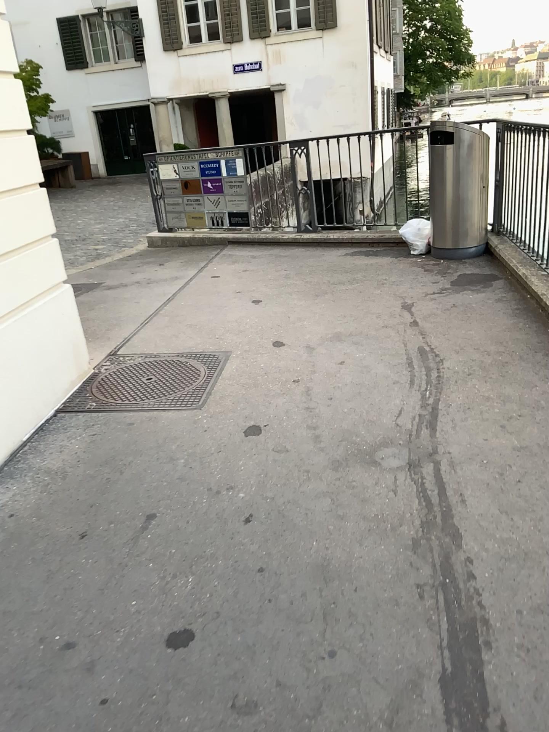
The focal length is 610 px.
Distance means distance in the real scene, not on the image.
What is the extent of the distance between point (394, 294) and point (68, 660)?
11.8ft

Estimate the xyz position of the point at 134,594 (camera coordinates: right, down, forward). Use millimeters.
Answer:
(-450, 736, 1942)

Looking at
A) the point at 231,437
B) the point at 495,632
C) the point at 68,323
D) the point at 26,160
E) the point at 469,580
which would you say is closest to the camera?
the point at 495,632

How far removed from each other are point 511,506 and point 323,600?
2.61 feet

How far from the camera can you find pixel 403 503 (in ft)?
7.37

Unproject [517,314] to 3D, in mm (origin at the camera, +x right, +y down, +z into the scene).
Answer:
(1591, -324, 4004)

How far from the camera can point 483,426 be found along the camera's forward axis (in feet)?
8.84

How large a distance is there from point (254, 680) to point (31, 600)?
0.81 m

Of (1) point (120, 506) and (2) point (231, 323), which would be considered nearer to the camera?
(1) point (120, 506)

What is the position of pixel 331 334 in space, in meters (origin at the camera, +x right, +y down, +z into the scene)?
(0.37, -0.19, 3.99)

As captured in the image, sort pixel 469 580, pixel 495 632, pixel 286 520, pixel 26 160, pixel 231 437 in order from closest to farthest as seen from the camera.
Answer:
pixel 495 632 → pixel 469 580 → pixel 286 520 → pixel 231 437 → pixel 26 160

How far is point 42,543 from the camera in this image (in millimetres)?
2223

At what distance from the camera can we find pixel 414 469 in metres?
2.44

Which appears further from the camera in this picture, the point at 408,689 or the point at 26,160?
the point at 26,160

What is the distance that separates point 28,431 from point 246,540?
1.47 metres

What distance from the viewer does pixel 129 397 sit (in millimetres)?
3385

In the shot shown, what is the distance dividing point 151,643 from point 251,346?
2.38 meters

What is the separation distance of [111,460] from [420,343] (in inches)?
76.7

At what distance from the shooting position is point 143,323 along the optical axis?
4594 mm

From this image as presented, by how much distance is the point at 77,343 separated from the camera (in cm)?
359

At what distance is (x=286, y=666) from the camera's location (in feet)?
5.39

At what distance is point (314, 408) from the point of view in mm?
3025
